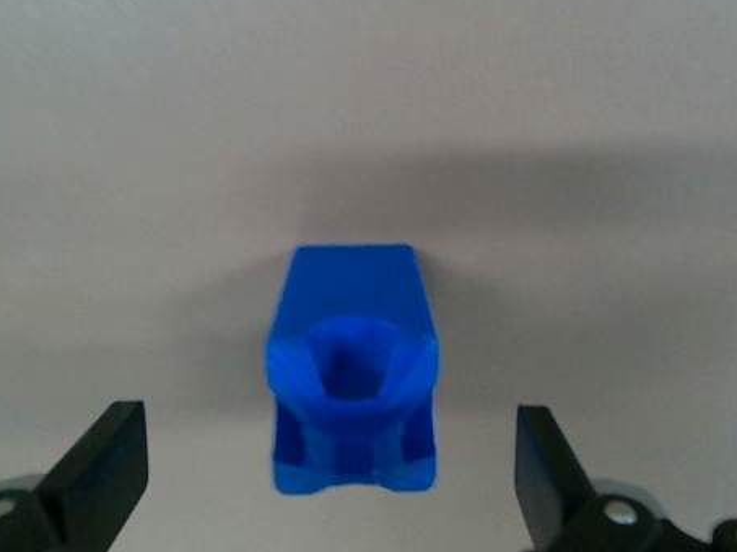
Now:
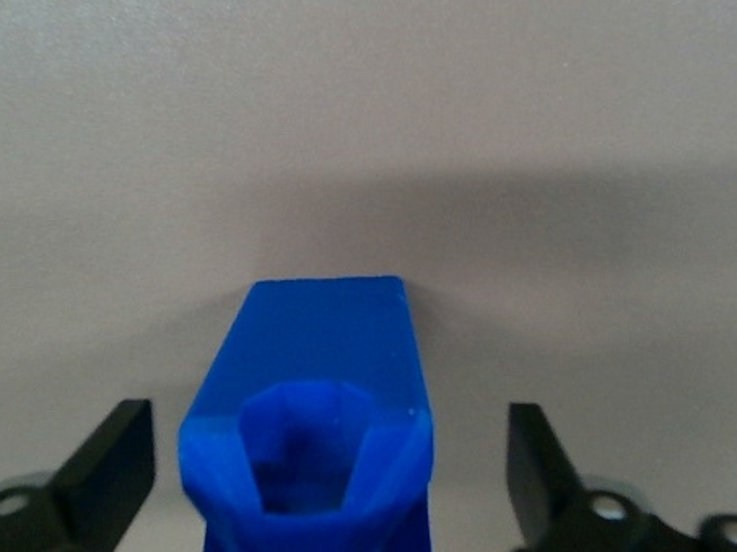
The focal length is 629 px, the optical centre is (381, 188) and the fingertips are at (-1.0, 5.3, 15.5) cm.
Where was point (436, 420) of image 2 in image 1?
[441, 348]
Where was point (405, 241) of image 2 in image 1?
[417, 212]
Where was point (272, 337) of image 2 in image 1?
[319, 287]
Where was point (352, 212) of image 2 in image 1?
[374, 190]
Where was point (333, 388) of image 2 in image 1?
[368, 323]
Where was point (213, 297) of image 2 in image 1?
[263, 258]
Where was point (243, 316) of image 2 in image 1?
[293, 273]
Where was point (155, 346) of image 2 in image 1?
[217, 296]
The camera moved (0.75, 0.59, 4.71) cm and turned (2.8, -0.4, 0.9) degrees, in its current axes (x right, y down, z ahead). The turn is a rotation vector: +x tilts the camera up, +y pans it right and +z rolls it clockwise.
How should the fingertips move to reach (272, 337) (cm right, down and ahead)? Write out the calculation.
Match in image 1: (319, 287)
Lens distortion: small
Corrected for the turn = (319, 287) rotated by (-2.8, 0.4, -0.9) degrees = (325, 320)
Shift in x = 325 − 272 = 53 px
Pixels from centre = 325 − 381 = -56 px
Depth = (focal length × move right − pixels from centre × move ahead) ÷ shift = (629 × 0.75 − (-56) × 4.71) ÷ 53 = (471.75 − (-263.76)) ÷ 53 = 735.51 ÷ 53 = 13.9 cm
Right of the camera = (x − centre x) × depth ÷ focal length = (272 − 381) × 13.9 ÷ 629 = -2.4 cm
Down from the camera = (y − centre y) × depth ÷ focal length = (337 − 188) × 13.9 ÷ 629 = 3.3 cm
From the fingertips = (right, down, depth) − fingertips = (-2.4, 3.3, 13.9) − (-1.0, 5.3, 15.5) = (-1.4, -2.0, -1.6) cm
Between the fingers? no
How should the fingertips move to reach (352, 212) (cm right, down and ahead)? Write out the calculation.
Match in image 1: (374, 190)
Lens distortion: small
Corrected for the turn = (374, 190) rotated by (-2.8, 0.4, -0.9) degrees = (379, 221)
Shift in x = 379 − 352 = 27 px
Pixels from centre = 379 − 381 = -2 px
Depth = (focal length × move right − pixels from centre × move ahead) ÷ shift = (629 × 0.75 − (-2) × 4.71) ÷ 27 = (471.75 − (-9.42)) ÷ 27 = 481.17 ÷ 27 = 17.8 cm
Right of the camera = (x − centre x) × depth ÷ focal length = (352 − 381) × 17.8 ÷ 629 = -0.8 cm
Down from the camera = (y − centre y) × depth ÷ focal length = (212 − 188) × 17.8 ÷ 629 = 0.7 cm
From the fingertips = (right, down, depth) − fingertips = (-0.8, 0.7, 17.8) − (-1.0, 5.3, 15.5) = (0.2, -4.6, 2.3) cm
Between the fingers? no
